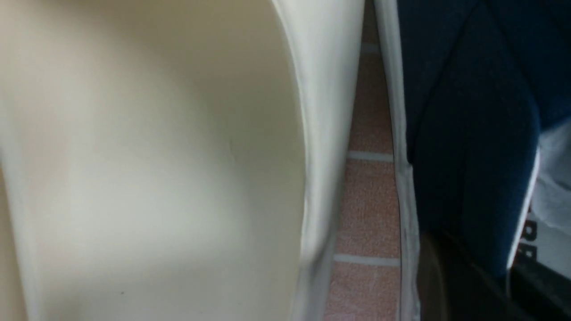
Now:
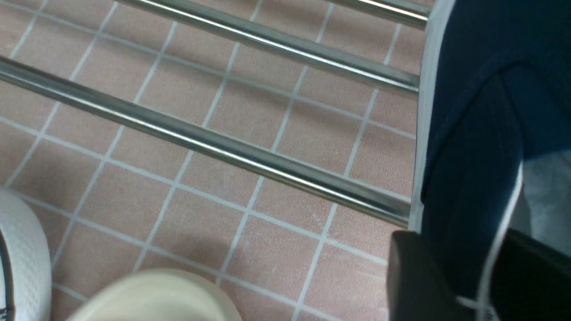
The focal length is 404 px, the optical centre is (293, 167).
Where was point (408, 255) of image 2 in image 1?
on the gripper
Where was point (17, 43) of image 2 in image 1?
out of view
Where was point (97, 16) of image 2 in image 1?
out of view
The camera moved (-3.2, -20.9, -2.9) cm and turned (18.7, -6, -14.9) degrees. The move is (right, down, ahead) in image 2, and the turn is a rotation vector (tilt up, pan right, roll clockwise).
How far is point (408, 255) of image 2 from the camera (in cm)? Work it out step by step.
Match in image 1: it moves with the camera, so can't triangulate
Estimated depth ≈ 9.7 cm
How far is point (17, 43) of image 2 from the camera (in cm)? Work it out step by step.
Match in image 1: out of view, so can't triangulate
Estimated depth ≈ 29.1 cm
